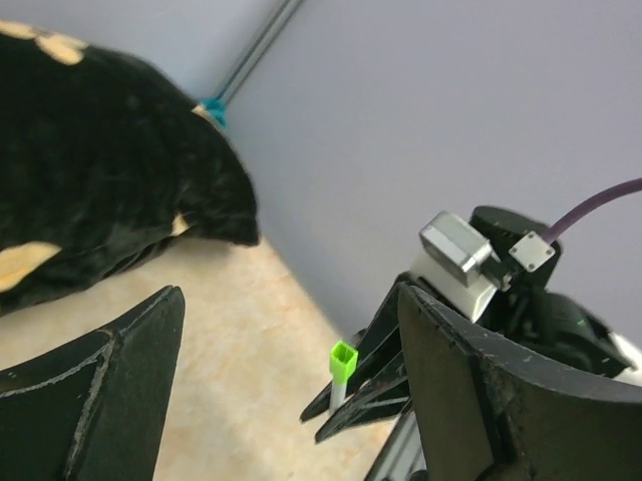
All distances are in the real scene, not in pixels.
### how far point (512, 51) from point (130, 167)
58 cm

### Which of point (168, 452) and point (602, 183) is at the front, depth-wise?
point (168, 452)

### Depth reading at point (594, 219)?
67 cm

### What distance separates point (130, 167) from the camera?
43 cm

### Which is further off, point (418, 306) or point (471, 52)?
point (471, 52)

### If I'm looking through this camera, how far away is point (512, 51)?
68 cm

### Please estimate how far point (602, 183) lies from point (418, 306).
66 cm

